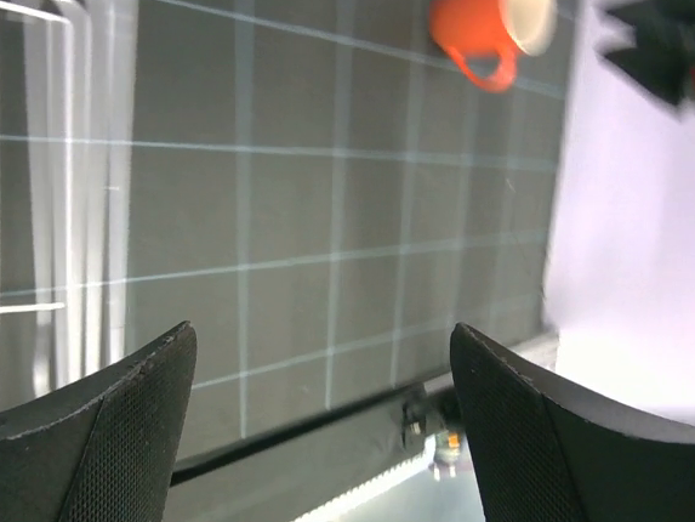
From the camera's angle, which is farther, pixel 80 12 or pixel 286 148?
pixel 286 148

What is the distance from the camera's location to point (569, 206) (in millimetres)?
802

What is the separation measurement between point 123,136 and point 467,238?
0.454 meters

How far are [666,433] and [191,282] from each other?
0.398m

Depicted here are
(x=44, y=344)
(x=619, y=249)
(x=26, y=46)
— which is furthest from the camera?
(x=619, y=249)

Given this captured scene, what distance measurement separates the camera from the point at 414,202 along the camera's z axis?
22.76 inches

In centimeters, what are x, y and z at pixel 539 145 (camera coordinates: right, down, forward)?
(28.9, -17.5, 72.7)

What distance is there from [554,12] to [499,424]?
752 millimetres

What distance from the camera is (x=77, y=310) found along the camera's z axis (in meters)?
0.361

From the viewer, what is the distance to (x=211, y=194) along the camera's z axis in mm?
414

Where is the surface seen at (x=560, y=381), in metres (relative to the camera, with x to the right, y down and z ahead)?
(0.042, 0.024, 0.095)

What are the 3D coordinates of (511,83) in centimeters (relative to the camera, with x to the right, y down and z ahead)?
(22.2, -24.1, 65.5)

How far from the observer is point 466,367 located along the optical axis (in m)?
0.127

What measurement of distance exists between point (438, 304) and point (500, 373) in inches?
21.73

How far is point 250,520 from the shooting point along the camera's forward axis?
50.4cm

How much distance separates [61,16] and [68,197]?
12.3cm

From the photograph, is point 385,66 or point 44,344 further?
point 385,66

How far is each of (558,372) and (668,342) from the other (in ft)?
0.658

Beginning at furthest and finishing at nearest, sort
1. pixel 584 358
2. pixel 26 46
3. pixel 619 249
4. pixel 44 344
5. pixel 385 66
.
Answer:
pixel 584 358 → pixel 619 249 → pixel 385 66 → pixel 44 344 → pixel 26 46

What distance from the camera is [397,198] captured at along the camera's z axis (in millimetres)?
559

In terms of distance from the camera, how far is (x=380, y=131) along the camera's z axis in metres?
0.523

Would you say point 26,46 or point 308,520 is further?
point 308,520

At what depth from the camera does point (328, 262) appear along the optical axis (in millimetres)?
512
